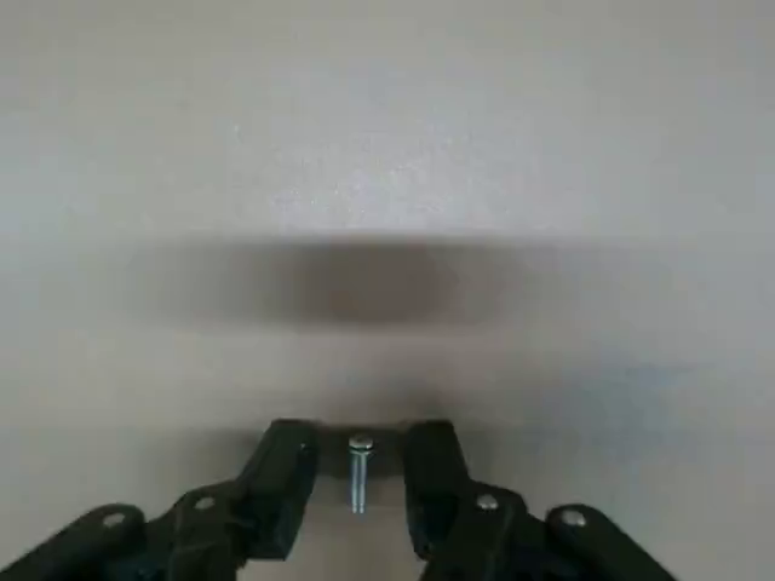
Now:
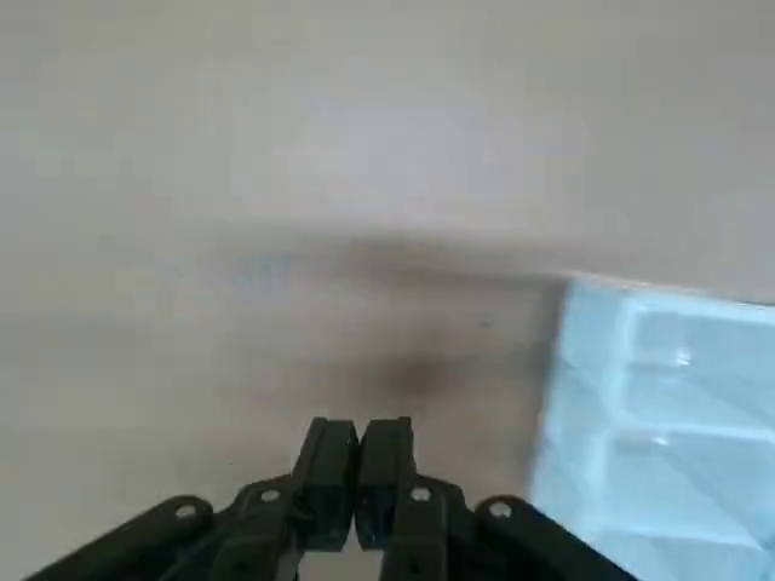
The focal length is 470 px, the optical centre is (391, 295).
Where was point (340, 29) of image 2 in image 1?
out of view
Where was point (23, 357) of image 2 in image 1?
out of view
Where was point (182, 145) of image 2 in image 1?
[481, 190]
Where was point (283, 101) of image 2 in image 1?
[678, 88]
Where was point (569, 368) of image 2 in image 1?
out of view
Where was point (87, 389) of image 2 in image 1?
out of view
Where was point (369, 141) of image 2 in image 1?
out of view
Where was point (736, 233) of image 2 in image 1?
out of view
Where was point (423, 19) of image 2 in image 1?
out of view
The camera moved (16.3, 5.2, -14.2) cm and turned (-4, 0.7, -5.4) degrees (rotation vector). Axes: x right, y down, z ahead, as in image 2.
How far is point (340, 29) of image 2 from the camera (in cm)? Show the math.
In image 1: out of view, so can't triangulate
Depth ≈ 28.0 cm
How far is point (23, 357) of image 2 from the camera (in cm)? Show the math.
In image 1: out of view, so can't triangulate
Depth ≈ 32.0 cm
